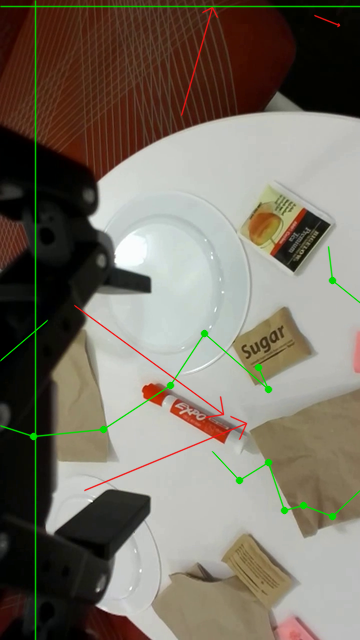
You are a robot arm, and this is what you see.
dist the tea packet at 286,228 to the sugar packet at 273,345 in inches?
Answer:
4.0
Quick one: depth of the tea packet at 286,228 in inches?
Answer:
12.2
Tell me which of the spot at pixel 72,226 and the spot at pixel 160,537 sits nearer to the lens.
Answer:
spot at pixel 72,226
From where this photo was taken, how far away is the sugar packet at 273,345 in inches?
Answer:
13.0
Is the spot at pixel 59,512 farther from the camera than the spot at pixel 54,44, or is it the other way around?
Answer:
spot at pixel 54,44
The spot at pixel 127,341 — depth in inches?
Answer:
16.0
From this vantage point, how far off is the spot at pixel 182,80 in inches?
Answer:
24.2
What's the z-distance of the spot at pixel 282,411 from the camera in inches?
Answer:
13.3
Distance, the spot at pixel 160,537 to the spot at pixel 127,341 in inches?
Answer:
9.3
